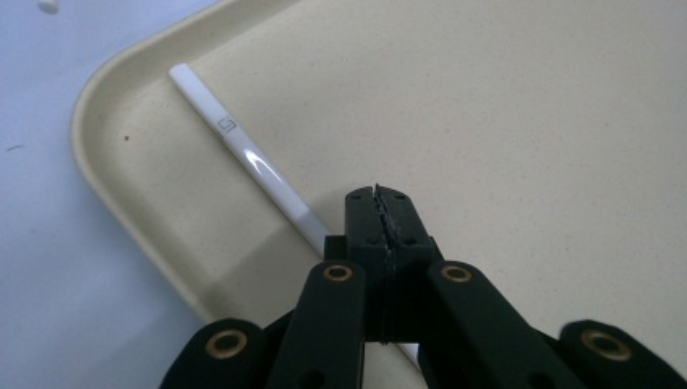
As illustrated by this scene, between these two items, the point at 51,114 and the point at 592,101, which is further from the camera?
the point at 592,101

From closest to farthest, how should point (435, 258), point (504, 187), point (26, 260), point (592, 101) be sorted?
point (435, 258)
point (26, 260)
point (504, 187)
point (592, 101)

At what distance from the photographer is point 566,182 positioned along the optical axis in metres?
0.142

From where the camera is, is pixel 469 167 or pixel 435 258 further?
pixel 469 167

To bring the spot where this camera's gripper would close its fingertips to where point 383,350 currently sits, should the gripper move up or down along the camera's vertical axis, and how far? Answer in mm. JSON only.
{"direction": "down", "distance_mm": 38}

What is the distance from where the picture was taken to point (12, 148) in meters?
0.114

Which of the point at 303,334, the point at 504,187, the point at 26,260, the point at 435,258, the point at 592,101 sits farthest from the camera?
the point at 592,101

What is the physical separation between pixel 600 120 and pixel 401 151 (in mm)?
98

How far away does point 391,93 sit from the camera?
5.63 inches

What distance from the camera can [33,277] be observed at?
10.2 centimetres

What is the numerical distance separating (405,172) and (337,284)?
7.4cm

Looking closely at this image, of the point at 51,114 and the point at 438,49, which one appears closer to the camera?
the point at 51,114

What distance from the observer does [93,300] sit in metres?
0.102

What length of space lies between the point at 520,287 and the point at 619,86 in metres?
0.117

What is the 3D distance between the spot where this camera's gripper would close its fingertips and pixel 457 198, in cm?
3.8

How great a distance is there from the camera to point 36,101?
12.1cm

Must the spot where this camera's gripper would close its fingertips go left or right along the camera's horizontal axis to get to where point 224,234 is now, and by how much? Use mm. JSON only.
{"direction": "left", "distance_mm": 48}

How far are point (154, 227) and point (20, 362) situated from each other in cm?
4.8

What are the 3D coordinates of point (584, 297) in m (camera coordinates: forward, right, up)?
(0.126, 0.087, -0.037)

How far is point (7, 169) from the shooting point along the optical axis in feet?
0.365

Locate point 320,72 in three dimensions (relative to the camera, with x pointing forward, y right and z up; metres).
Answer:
(0.141, -0.009, 0.049)

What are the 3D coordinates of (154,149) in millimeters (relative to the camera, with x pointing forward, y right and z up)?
(118, -63, 15)

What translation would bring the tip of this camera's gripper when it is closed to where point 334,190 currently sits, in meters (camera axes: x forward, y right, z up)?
(0.011, -0.013, 0.009)

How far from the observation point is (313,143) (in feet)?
0.424

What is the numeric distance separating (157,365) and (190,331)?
0.039ft

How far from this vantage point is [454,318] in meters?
0.057

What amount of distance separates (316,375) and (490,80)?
0.484 feet
